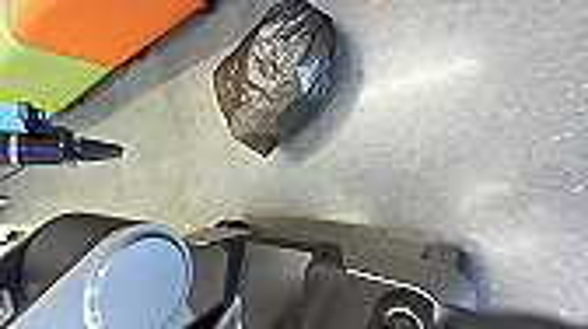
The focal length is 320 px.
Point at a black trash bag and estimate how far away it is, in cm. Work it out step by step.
Position in the image: (271, 78)
Edge pixels: (241, 41), (317, 109)
Apparent size = √((317 − 241)² + (109 − 41)²) = 102 px
True size ≈ 24.9 cm
Distance = focal length × true size / apparent size = 320 × 24.9 / 102 = 78.1 cm
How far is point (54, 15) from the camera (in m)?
0.95
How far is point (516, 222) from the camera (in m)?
0.60
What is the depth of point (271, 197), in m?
0.93
